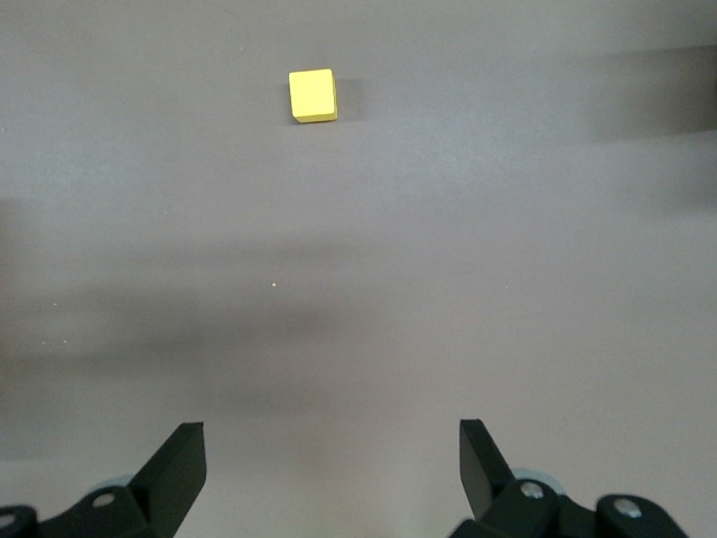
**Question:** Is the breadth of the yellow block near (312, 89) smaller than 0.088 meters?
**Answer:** Yep.

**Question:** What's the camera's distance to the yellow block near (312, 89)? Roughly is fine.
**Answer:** Roughly 50 centimeters.

